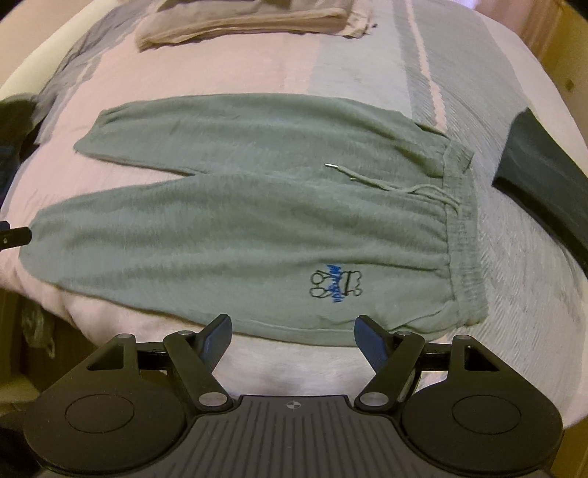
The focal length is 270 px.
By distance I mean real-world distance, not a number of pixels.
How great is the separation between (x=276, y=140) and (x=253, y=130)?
0.158 feet

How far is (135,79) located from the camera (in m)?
0.54

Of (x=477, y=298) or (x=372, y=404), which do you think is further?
(x=477, y=298)

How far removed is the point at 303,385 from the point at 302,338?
0.06m

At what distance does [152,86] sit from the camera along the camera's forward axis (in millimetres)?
523

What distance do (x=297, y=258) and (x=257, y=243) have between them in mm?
60

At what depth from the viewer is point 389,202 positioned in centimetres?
36.8

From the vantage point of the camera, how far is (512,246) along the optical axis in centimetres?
31.6

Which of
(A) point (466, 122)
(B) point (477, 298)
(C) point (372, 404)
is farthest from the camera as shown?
(A) point (466, 122)

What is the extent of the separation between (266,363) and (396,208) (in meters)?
0.27

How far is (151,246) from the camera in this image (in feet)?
1.30

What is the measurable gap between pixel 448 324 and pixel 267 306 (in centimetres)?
23.8

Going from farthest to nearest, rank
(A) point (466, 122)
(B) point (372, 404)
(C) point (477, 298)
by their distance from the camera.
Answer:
1. (A) point (466, 122)
2. (C) point (477, 298)
3. (B) point (372, 404)

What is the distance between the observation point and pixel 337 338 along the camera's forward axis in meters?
0.32

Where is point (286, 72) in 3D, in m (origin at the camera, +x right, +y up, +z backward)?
(-0.005, 0.387, -0.494)

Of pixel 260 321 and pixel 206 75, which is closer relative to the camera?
pixel 260 321

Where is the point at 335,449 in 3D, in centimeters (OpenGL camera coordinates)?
(0.9, -3.8, -4.3)

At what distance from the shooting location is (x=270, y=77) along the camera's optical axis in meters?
0.49

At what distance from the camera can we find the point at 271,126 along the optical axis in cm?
42.6

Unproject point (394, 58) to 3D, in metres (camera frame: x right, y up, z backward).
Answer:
(0.248, 0.459, -0.486)

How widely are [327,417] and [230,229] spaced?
349mm

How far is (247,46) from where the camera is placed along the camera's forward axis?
0.54 metres

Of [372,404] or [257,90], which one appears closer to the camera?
[372,404]
